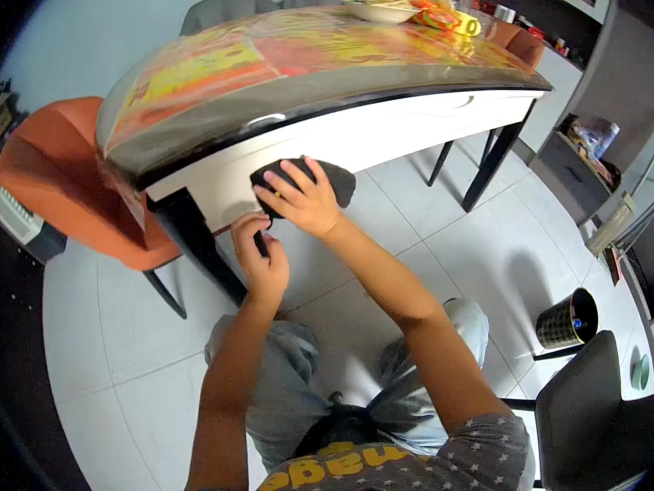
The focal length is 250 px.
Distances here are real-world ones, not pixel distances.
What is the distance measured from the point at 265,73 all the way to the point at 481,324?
1.863 feet

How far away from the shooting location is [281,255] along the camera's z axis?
317mm

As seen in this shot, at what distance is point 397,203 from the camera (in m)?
1.14

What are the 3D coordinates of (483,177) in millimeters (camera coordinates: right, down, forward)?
(683, -294, 917)

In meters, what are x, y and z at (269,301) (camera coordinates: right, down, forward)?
(-0.080, 0.076, 0.331)

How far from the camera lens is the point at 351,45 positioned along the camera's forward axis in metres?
0.33

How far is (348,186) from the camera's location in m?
0.38

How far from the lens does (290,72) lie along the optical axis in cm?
26.3

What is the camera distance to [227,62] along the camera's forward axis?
302 mm

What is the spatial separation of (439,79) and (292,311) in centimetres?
83.5

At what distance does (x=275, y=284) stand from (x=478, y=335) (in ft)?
1.30

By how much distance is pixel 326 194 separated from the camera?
359 mm

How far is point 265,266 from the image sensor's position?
307mm

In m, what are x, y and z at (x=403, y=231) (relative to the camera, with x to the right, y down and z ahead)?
(0.329, -0.060, 1.047)

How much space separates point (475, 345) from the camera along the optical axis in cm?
40.8

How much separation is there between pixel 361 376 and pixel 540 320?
0.90 m

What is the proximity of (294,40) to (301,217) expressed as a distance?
13.39 inches
